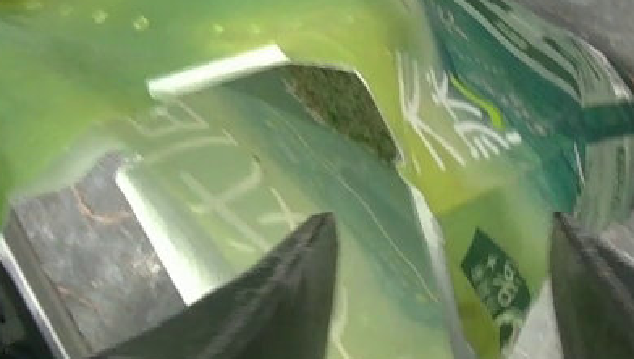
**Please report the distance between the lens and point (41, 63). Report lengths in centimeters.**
Point (41, 63) sits about 16.2 centimeters away.

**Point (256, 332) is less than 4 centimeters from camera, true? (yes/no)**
No.

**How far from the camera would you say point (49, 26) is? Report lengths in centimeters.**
18.7 centimeters from the camera.

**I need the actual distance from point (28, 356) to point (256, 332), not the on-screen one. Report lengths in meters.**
My estimate is 0.504 meters.

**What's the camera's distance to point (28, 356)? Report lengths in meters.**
Somewhere near 0.547 meters.

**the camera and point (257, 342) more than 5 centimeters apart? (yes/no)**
Yes.

